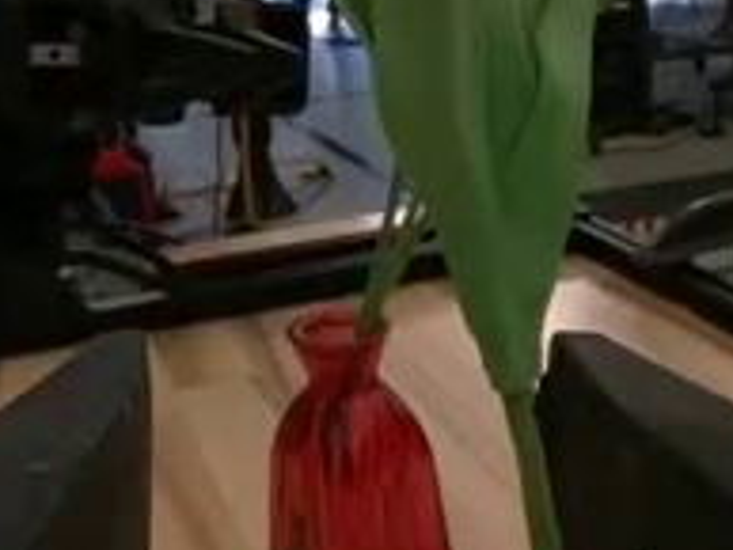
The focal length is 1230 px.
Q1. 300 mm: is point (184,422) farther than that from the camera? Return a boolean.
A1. true

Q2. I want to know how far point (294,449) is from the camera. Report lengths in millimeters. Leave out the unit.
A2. 436

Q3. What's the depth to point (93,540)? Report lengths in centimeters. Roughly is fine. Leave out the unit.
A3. 8

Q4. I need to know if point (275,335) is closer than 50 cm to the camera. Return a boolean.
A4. false

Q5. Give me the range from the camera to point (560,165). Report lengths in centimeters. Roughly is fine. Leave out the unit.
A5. 19

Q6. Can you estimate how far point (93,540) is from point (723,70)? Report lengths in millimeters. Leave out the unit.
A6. 5315

